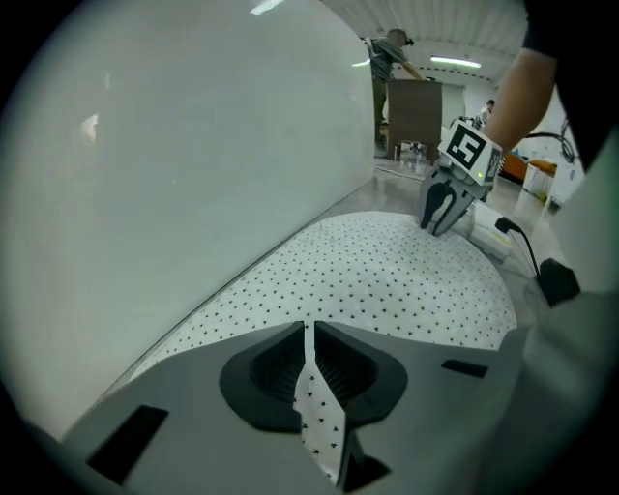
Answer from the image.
Question: Are the camera and the surface at (x=393, y=297) less than 7 centimeters apart? (yes/no)
Answer: No

Question: dotted mat visible? (yes/no)
Answer: Yes

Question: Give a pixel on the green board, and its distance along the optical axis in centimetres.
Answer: No green board visible

